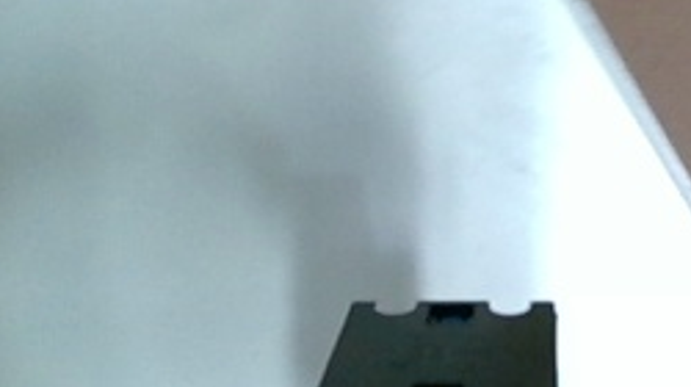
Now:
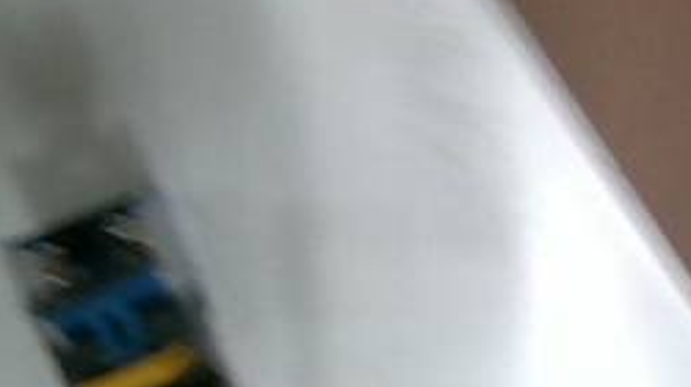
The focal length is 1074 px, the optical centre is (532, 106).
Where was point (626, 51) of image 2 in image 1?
out of view
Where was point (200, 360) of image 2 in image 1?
moved
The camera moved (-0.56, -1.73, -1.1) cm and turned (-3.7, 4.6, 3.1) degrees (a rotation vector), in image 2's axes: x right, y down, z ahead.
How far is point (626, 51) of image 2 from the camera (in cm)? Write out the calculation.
Same point in image 1: out of view, so can't triangulate
Estimated depth ≈ 40.2 cm
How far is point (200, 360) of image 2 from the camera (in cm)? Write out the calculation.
Same point in image 1: it moved, so can't triangulate
Estimated depth ≈ 29.9 cm
